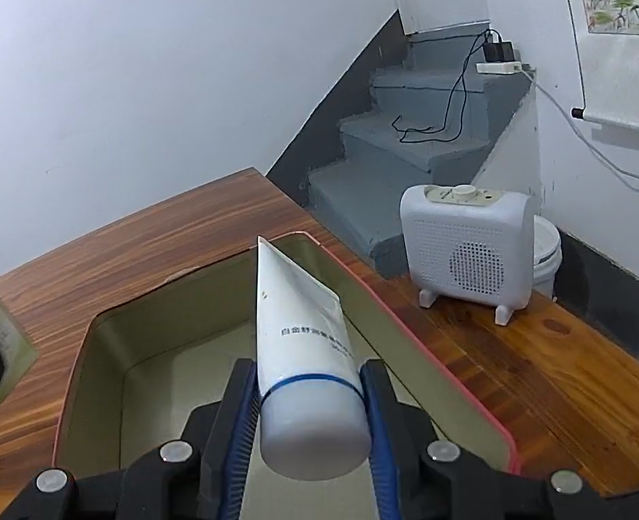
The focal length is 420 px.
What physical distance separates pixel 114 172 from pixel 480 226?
1.70m

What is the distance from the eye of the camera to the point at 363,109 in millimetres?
1956

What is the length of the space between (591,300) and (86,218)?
2.13 m

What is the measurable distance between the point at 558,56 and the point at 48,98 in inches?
79.27

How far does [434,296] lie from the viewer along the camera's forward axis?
0.79 metres

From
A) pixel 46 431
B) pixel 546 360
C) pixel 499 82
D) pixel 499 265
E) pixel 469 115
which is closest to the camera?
pixel 46 431

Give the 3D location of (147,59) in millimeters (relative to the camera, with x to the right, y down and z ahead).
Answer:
(-762, -900, 1611)

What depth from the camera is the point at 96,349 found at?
25.6cm

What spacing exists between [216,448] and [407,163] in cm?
133.9

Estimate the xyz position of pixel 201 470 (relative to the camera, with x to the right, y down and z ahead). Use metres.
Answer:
(-0.021, 0.037, 0.066)

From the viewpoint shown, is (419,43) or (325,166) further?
(325,166)

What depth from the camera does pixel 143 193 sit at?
1.84m

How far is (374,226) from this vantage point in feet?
4.27

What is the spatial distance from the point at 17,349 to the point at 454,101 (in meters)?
1.39

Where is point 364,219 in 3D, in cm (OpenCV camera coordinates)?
(14.8, -13.1, 137.0)

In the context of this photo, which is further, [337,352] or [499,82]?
[499,82]

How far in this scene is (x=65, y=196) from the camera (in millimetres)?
1740

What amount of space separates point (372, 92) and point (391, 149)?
25.67 inches

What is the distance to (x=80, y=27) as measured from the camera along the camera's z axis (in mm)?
1455

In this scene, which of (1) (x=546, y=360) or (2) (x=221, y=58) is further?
(2) (x=221, y=58)

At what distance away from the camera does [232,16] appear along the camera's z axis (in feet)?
5.34

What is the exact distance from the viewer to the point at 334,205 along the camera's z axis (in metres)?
1.56

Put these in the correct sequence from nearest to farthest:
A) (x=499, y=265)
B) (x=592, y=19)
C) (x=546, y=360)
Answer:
(x=546, y=360)
(x=499, y=265)
(x=592, y=19)
